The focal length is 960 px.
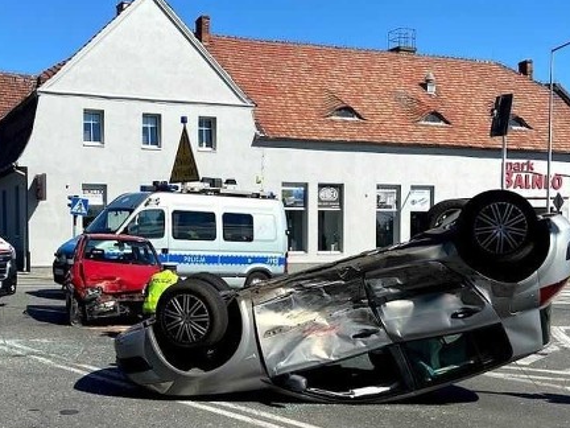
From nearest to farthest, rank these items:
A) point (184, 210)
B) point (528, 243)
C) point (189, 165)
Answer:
1. point (528, 243)
2. point (184, 210)
3. point (189, 165)

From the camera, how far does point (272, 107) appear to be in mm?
39980

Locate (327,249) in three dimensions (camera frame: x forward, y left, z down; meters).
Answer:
(39.71, -1.76, 1.45)

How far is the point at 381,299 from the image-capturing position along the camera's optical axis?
8.29 meters

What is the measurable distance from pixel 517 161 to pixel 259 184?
12486 millimetres

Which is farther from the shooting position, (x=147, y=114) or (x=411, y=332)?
(x=147, y=114)

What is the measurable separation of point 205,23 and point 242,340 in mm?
35039

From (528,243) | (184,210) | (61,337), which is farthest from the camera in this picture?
(184,210)

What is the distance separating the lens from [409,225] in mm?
41761

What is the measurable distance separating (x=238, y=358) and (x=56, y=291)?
1498cm

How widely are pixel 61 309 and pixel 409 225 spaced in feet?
85.4

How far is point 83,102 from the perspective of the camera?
3508cm

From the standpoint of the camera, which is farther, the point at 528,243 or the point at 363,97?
the point at 363,97

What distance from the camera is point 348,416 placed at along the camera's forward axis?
7.97 meters

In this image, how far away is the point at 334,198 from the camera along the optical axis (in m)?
40.2

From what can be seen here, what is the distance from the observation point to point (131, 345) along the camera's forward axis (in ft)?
27.8

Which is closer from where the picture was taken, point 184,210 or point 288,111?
point 184,210

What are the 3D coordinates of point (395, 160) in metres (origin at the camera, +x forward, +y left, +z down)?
(41.36, -4.64, -2.24)

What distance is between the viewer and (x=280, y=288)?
8.48 m

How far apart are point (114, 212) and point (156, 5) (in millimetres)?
17321

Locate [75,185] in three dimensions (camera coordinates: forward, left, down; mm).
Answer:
(34817, 7682, -1055)

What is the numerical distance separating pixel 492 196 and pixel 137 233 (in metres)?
13.0

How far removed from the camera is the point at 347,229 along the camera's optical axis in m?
40.0
